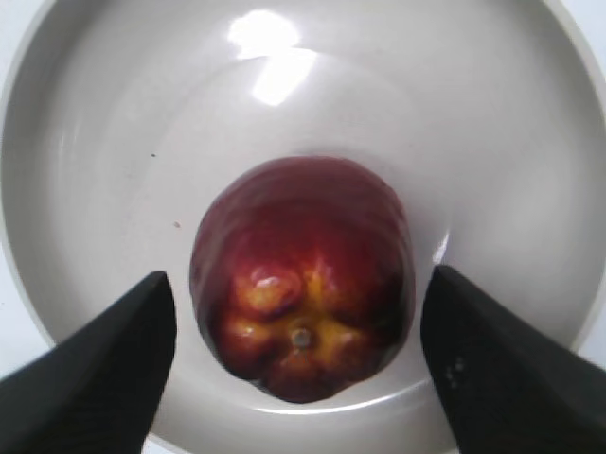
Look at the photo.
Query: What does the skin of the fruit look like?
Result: Glossy, with lobed bumps
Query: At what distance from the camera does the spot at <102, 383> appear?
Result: Somewhere near 3.1 inches.
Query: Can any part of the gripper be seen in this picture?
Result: Yes, its two dark fingertips show at the lower left and lower right.
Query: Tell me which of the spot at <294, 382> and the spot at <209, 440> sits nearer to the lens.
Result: The spot at <294, 382> is in front.
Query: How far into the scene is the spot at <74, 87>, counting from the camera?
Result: It's about 6.4 inches away.
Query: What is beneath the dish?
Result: The dish sits on a plain white surface.
